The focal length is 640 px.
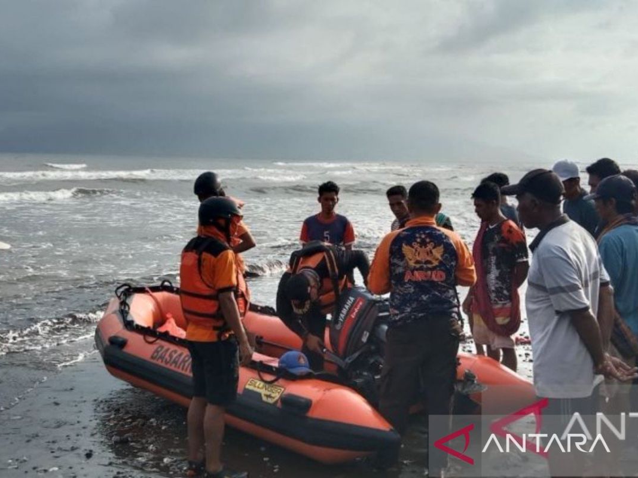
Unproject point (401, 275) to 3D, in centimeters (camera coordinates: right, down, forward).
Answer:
(48, 21, 371)

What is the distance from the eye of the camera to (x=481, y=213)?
188 inches

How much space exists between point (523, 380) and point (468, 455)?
0.77 meters

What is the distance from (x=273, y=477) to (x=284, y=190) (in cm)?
3036

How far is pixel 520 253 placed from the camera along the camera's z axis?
4.72 meters

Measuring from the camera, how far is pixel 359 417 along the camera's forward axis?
3.99 metres

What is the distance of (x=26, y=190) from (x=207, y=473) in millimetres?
28189

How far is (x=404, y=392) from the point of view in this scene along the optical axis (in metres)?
3.81

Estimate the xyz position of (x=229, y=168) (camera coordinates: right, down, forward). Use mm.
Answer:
(-10548, -8387, 75755)

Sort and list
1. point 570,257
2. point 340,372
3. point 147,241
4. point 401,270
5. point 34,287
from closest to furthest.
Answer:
point 570,257
point 401,270
point 340,372
point 34,287
point 147,241

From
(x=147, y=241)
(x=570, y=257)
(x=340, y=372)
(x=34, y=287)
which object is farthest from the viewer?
(x=147, y=241)

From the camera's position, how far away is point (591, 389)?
2.85m

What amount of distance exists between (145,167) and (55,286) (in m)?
64.4

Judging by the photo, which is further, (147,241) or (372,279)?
(147,241)

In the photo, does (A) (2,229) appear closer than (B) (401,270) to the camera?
No

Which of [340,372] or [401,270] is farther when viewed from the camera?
[340,372]

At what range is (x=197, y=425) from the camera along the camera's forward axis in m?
4.03

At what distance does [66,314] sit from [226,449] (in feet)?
16.1

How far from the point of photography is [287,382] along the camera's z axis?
4457mm

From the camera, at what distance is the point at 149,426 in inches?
196

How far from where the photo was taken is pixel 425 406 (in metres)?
4.78

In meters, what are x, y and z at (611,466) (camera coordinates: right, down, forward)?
(1.44, 1.13, 3.16)

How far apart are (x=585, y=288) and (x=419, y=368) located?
126 centimetres
